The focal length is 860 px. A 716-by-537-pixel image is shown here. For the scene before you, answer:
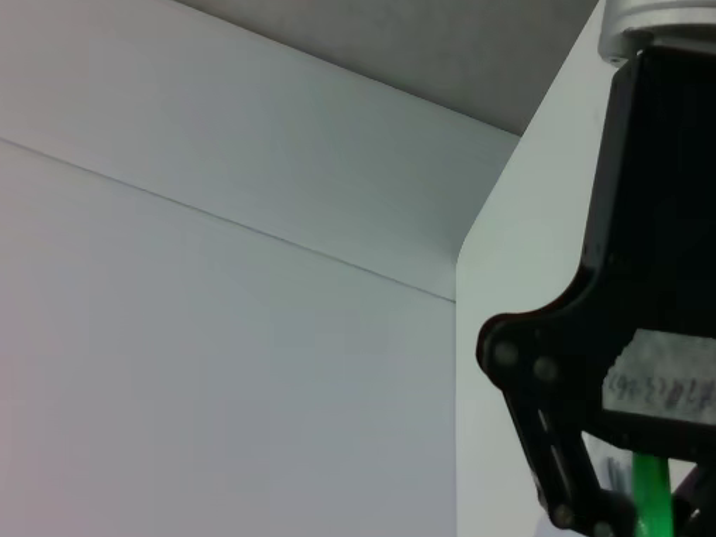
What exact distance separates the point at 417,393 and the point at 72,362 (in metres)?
0.276

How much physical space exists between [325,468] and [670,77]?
53.4cm

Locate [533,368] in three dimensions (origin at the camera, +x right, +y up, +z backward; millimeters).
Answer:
(29, -17, -145)

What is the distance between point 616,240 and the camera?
143 mm

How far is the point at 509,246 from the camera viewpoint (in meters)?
0.711

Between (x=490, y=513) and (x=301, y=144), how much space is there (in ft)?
1.699

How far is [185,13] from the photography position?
109.9 cm

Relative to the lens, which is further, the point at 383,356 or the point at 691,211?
the point at 383,356

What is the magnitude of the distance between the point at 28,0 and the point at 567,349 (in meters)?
1.007

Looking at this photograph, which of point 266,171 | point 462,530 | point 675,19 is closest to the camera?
point 675,19

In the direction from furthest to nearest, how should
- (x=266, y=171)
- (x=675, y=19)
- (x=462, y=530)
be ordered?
(x=266, y=171) → (x=462, y=530) → (x=675, y=19)

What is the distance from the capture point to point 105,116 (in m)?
0.878

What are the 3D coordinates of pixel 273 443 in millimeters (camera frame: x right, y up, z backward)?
(-63, -129, -639)

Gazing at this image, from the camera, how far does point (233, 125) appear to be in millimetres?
947

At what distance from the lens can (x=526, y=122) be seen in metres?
1.147

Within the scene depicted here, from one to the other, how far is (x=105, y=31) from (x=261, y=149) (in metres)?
0.253

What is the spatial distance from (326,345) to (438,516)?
6.82 inches

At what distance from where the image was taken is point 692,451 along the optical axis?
0.477ft

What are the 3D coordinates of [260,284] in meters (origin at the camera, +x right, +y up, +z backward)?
(-0.087, -0.014, -0.765)

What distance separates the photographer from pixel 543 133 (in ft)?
2.355

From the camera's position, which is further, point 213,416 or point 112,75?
point 112,75

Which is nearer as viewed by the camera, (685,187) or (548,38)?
(685,187)

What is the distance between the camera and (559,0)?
1.055 metres
